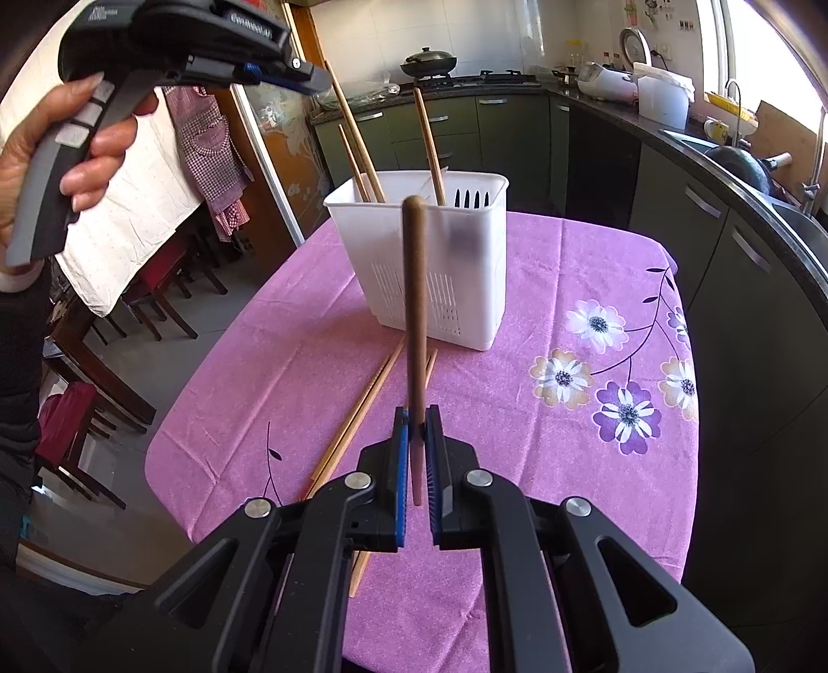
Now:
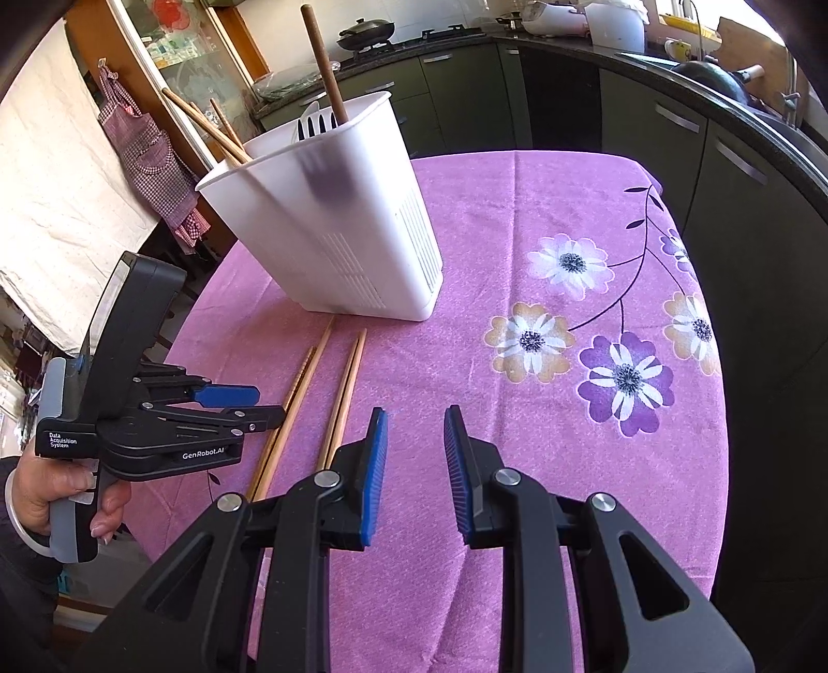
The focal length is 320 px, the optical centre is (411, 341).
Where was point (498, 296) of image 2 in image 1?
[542, 341]
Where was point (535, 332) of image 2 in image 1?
[566, 372]
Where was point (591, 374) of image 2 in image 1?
[603, 408]
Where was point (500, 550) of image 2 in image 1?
hidden
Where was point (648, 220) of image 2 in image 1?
[661, 297]
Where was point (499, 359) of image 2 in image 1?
[539, 388]
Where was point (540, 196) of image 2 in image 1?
[580, 265]
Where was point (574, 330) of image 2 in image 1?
[594, 375]
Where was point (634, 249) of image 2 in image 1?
[646, 320]
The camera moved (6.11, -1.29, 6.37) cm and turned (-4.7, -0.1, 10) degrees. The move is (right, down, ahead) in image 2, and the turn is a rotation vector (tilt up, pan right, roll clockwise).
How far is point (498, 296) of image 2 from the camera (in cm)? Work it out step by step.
Same point in image 1: (542, 341)
Lens distortion: too large to triangulate
Estimated depth ≈ 23.7 cm
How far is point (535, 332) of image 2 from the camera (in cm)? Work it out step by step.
Same point in image 1: (566, 372)
Lens distortion: too large to triangulate
Estimated depth ≈ 21.2 cm
